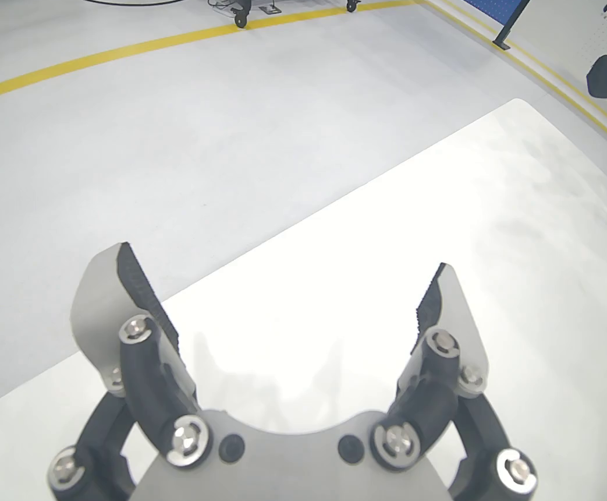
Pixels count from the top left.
### Please report the distance between the lens and pixel column 87, row 247. [inches]
Pixel column 87, row 247 sits about 33.5 in away.

### Is the gap between the camera and pixel column 474, row 180 smaller than 9 in? (yes/no)
No

### distance pixel column 251, row 87 and pixel column 261, row 176
[inches]
Close to 23.3 in.

